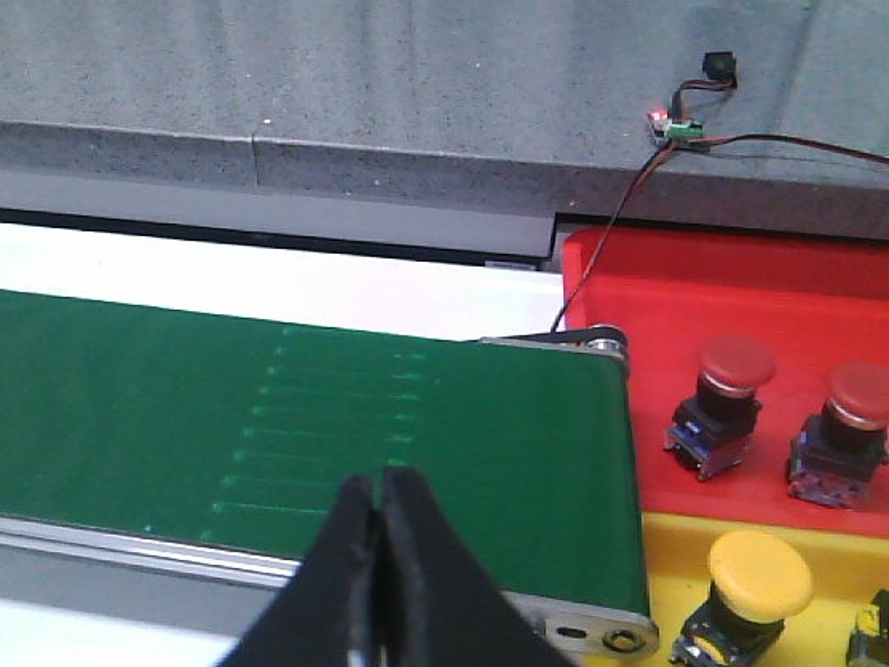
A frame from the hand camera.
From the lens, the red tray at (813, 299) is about 56.0 centimeters away.
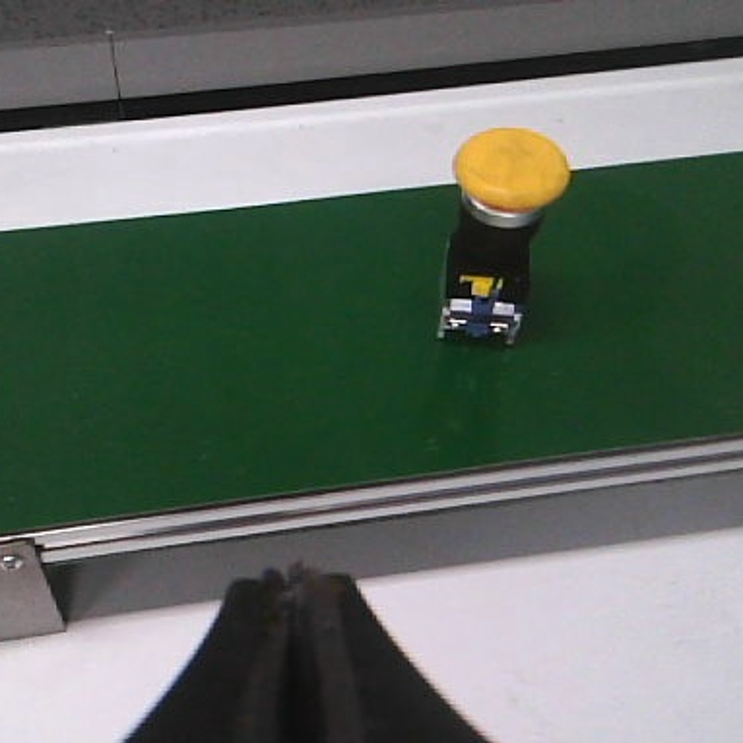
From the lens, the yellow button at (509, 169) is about 31.0 centimeters away.
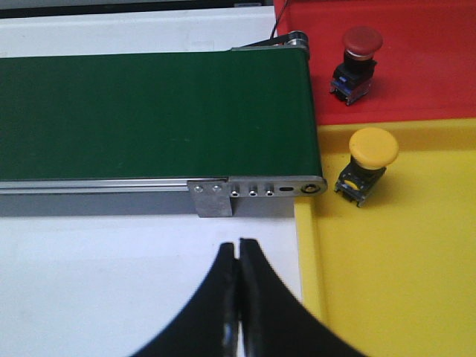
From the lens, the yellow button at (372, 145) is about 29.6 centimeters away.
